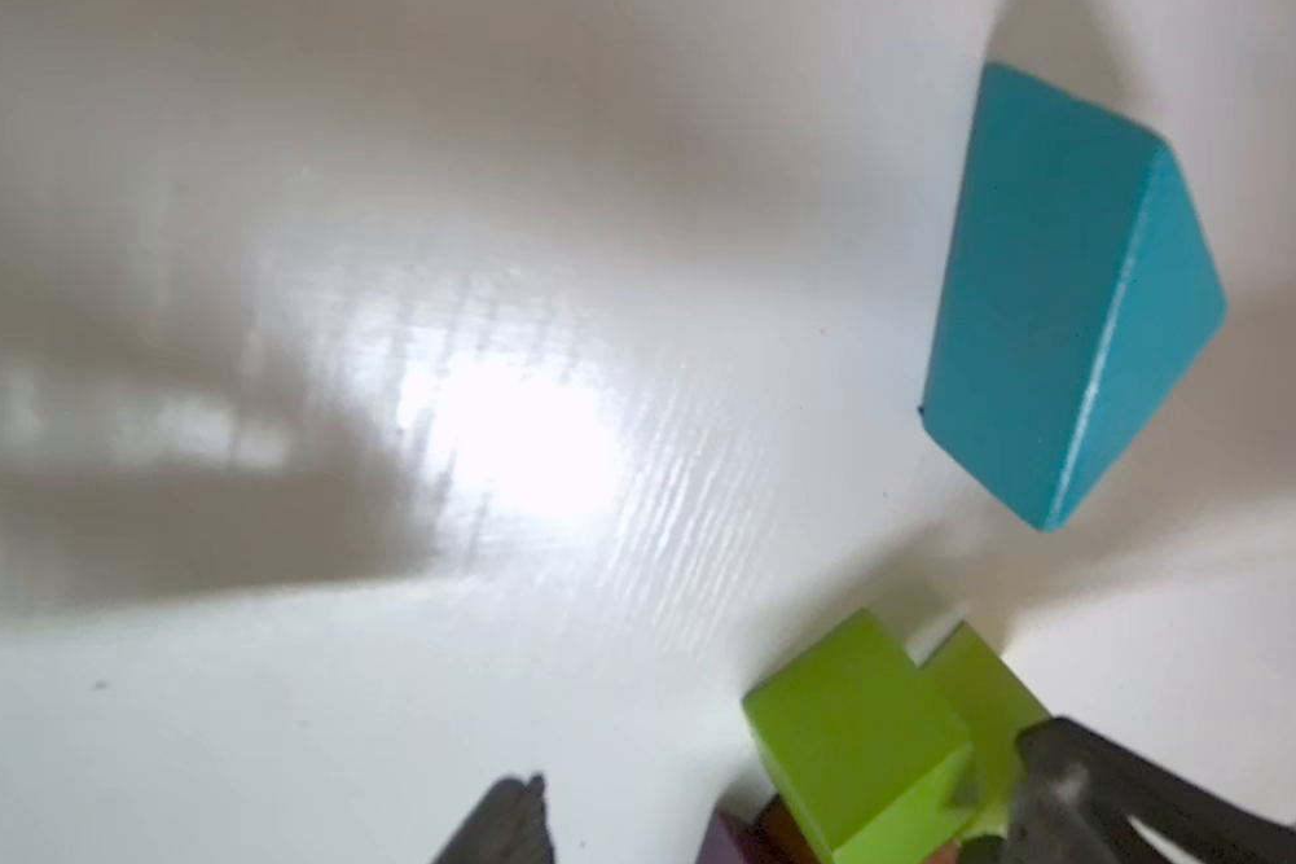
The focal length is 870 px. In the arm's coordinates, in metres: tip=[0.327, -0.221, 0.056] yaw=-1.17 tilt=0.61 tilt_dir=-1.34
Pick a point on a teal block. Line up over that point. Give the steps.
Teal block: pixel (1085, 301)
Spot straight below the gripper: (612, 573)
Offset right in the picture ≈ 0.058 m
Offset up in the picture ≈ 0.036 m
Picture right, in the arm's axes = (cos(yaw), sin(yaw)) = (cos(-1.17), sin(-1.17)) = (0.390, -0.921)
Picture up, in the arm's axes = (-sin(yaw), cos(yaw)) = (0.921, 0.390)
Move = offset right × picture right + offset up × picture up = 0.058 × (0.390, -0.921) + 0.036 × (0.921, 0.390) = (0.056, -0.039) m
Target = tip + move = (0.327, -0.221) + (0.056, -0.039) = (0.383, -0.260) m
Length of the move = √(0.056² + (-0.039)²) = 0.068 m
Already lined up (within 0.02 m)? 0.068 ≥ 0.02, so no
